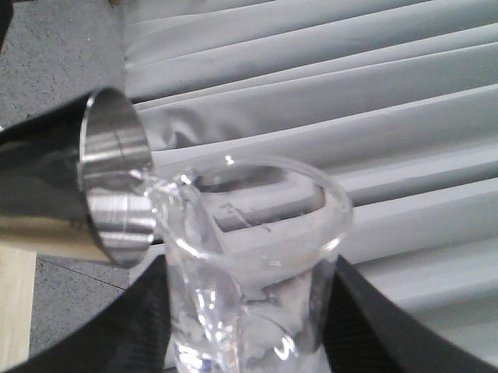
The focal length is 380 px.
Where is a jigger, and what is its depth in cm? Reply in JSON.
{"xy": [73, 159], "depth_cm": 7.8}
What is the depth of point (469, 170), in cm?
58.4
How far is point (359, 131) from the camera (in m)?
0.638
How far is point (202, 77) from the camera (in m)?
0.763
